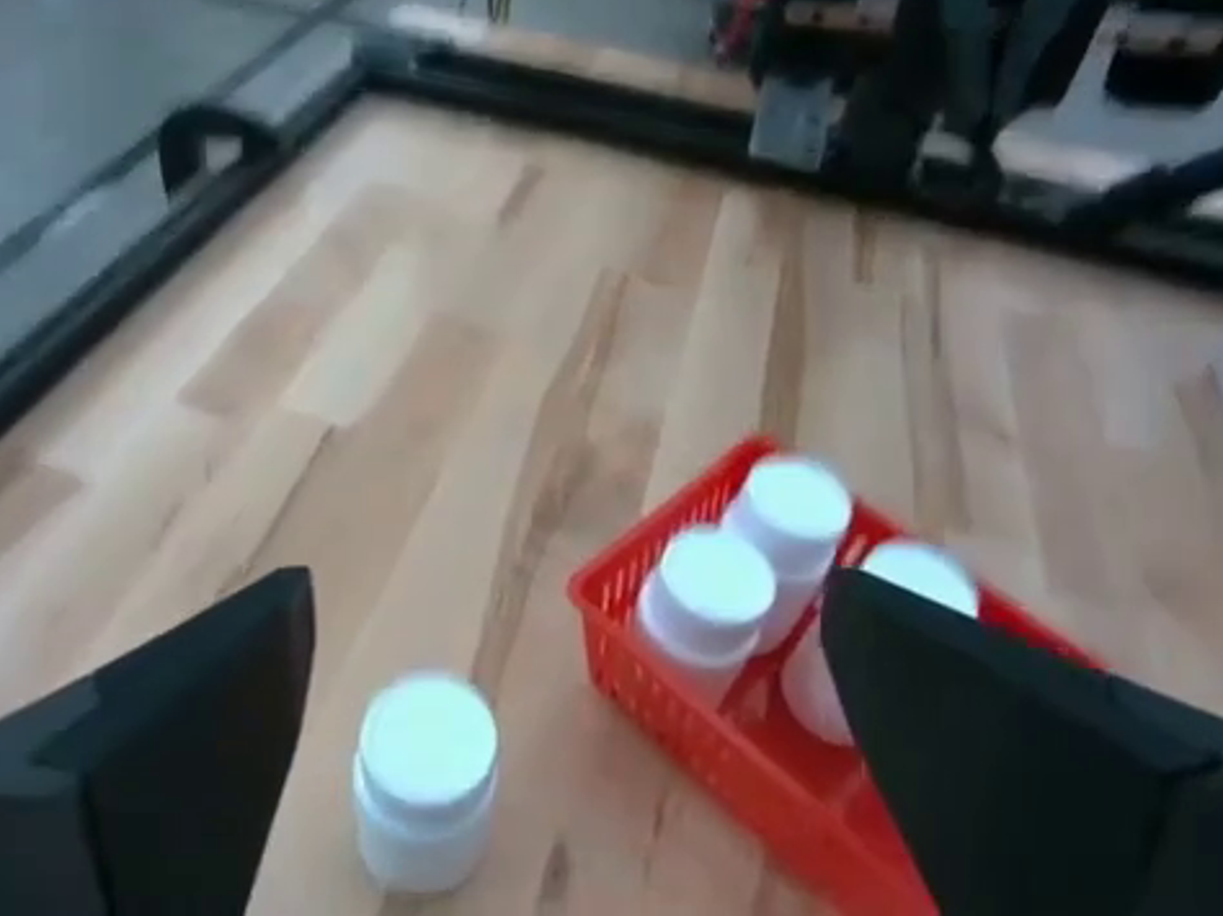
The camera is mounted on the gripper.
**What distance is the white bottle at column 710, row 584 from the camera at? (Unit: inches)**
approximately 10.0 in

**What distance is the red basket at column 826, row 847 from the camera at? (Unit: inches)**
approximately 9.3 in

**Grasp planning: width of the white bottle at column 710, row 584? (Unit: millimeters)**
approximately 36 mm

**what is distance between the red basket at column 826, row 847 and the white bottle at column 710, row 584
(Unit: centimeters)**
approximately 8.0 cm

